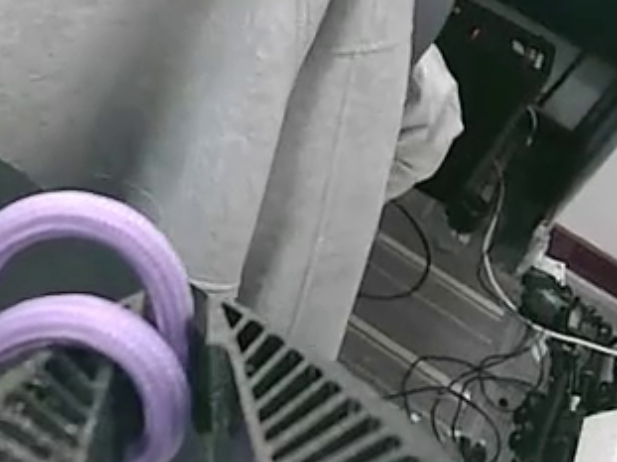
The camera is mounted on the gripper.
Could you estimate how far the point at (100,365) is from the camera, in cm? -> 11 centimetres
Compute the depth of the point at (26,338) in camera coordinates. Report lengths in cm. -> 11 centimetres
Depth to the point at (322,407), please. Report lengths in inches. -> 4 inches
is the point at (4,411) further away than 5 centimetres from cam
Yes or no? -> yes
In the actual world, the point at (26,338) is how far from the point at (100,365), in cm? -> 1 centimetre
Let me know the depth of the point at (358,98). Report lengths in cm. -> 55 centimetres
